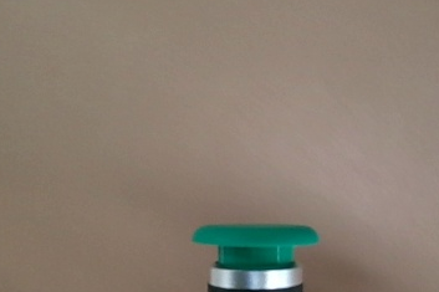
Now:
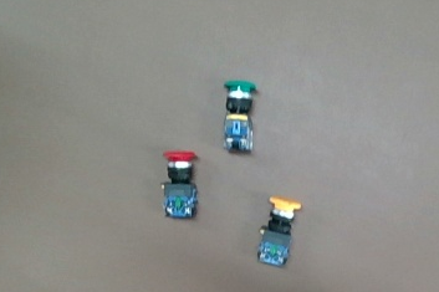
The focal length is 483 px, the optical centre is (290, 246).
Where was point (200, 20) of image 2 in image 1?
[310, 170]
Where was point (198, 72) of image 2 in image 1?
hidden
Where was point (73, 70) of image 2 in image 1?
[120, 214]
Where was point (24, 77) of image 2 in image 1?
[50, 215]
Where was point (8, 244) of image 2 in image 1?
out of view
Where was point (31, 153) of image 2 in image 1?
out of view
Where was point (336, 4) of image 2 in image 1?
out of view
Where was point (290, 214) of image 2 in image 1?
out of view
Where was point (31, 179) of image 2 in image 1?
out of view
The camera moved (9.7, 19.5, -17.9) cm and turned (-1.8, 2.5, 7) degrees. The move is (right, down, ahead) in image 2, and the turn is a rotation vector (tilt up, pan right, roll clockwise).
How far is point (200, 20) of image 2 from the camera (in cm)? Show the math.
Same point in image 1: (310, 170)
Lens distortion: small
Without the rotation = (310, 170) rotated by (1.8, -2.5, -7) degrees = (279, 154)
Disparity in y = 154 − 20 = 134 px
Pixels from centre = 154 − 246 = -92 px
Depth = (focal length × move down − pixels from centre × move ahead) ÷ disparity = (483 × 19.5 − (-92) × (-17.9)) ÷ 134 = (9418.5 − 1646.8) ÷ 134 = 7771.7 ÷ 134 = 58.0 cm
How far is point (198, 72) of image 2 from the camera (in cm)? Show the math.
Same point in image 1: hidden, so can't triangulate
Estimated depth ≈ 57.8 cm
